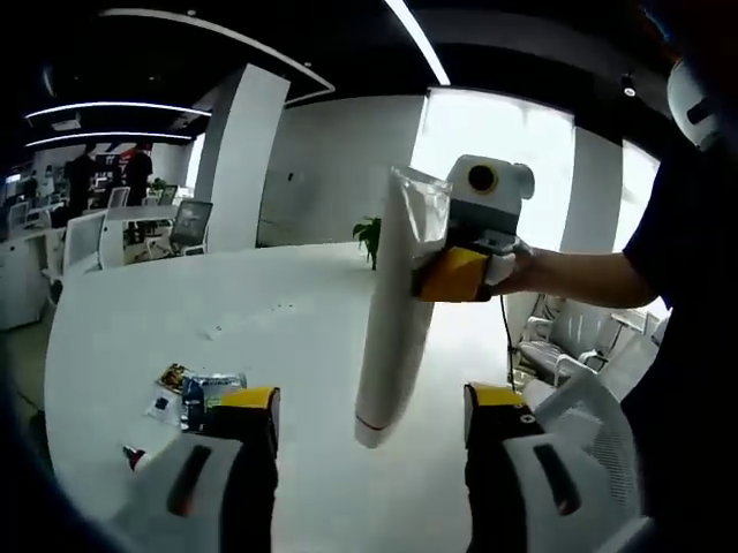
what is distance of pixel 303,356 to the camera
457 millimeters from the camera.
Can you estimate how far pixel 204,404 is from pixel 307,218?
It's about 3111 millimeters.
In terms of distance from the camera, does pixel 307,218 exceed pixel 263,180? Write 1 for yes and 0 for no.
1
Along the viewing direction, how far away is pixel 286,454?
Looks like 241 millimeters.
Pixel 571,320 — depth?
1460 millimeters from the camera.
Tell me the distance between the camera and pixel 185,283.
I'd estimate 590 millimeters.
